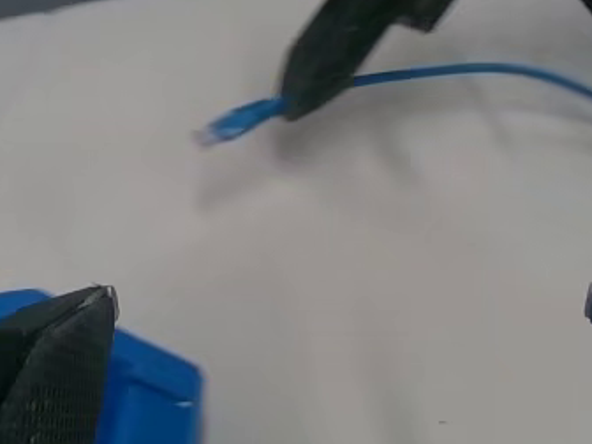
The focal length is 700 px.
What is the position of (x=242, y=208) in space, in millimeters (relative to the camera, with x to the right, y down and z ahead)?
(-27, -6, 349)

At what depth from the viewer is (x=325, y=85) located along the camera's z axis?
321mm

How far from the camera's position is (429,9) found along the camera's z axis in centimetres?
30.2

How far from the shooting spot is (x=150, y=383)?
0.214 metres

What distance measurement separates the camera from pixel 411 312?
283 millimetres

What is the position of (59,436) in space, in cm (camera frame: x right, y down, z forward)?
(-2.7, 2.4, 7.8)

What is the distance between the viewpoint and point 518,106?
0.369 m

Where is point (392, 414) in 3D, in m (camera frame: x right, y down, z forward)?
(0.035, 0.071, 0.252)

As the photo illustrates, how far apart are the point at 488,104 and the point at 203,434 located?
23.1 centimetres

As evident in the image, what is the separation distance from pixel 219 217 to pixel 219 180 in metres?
0.030

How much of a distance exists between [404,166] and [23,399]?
0.297 m

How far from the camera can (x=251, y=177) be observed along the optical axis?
0.365 metres

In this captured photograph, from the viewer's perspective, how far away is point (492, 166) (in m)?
0.342

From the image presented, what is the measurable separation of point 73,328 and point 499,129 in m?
0.311

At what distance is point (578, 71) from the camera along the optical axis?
383 mm

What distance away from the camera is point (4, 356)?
0.072 meters

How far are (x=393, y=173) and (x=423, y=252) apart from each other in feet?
0.187
